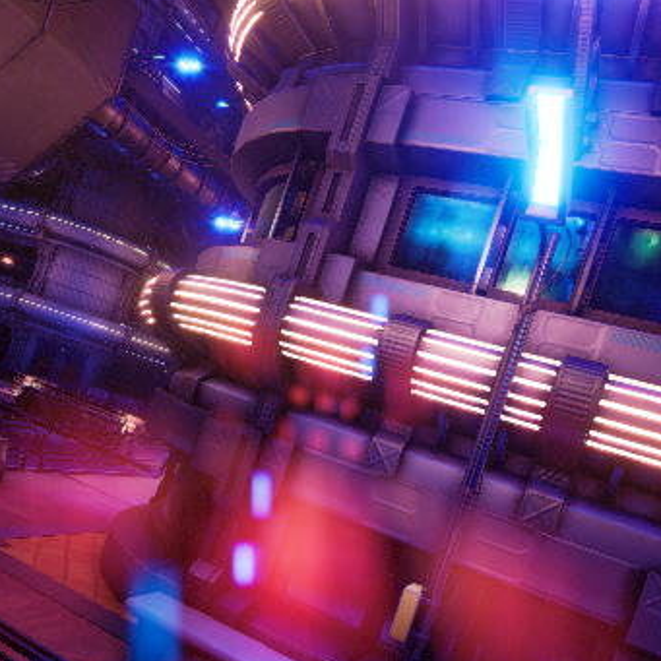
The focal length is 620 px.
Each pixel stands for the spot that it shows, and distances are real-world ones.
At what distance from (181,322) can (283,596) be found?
397 centimetres

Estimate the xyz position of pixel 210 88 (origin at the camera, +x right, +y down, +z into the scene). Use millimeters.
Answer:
(-8589, -16759, 46989)

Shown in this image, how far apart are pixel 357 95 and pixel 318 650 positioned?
22.9ft

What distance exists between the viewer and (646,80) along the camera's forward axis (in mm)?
7534

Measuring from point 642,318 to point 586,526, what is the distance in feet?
8.49

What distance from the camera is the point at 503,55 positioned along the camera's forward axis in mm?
8202

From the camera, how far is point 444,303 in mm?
7573

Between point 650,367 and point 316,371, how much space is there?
144 inches

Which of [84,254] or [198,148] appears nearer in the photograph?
[198,148]

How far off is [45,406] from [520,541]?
67.9 ft

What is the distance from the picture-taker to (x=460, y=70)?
8259mm

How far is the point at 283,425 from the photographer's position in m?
7.92

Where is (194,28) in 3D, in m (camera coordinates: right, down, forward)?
(-9.49, -20.54, 46.59)

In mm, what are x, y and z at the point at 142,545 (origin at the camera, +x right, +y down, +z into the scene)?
(-2836, 3268, 8927)

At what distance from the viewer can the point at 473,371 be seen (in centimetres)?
639

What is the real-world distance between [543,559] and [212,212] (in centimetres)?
2530

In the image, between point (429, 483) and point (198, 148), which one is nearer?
point (429, 483)

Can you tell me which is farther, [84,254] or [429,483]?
[84,254]

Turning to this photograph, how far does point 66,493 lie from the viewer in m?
13.4

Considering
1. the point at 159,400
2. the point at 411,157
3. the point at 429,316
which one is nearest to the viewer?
the point at 429,316

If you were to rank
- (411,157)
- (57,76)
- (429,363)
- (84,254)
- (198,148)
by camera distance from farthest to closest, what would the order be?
(84,254) → (198,148) → (57,76) → (411,157) → (429,363)

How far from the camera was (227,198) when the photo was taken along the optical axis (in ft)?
98.3

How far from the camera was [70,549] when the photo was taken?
9855 millimetres
